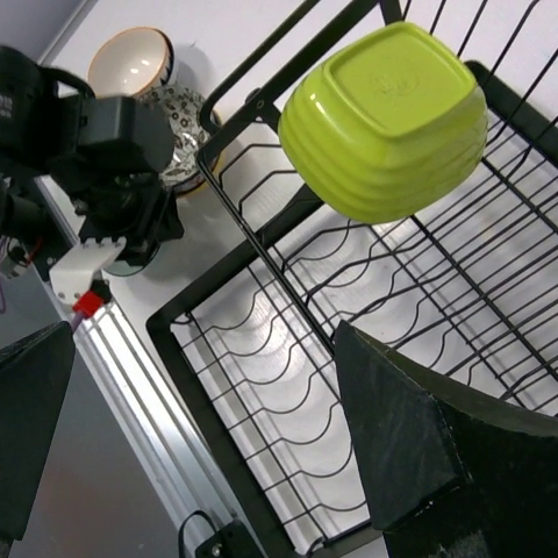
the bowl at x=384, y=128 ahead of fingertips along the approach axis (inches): 4.3
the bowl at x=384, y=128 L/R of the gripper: right
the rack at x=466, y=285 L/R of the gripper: right
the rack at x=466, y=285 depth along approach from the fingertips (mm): 180
